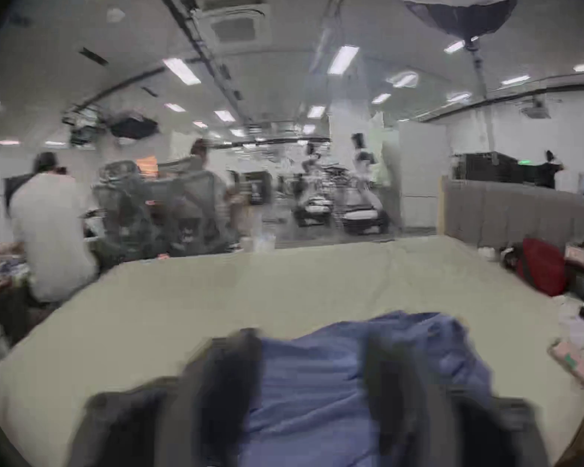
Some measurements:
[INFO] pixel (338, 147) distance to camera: 5.6 m
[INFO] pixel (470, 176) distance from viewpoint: 3.1 m
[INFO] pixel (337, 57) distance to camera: 3.2 m
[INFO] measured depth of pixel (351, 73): 4.9 m
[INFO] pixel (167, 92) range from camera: 5.3 m
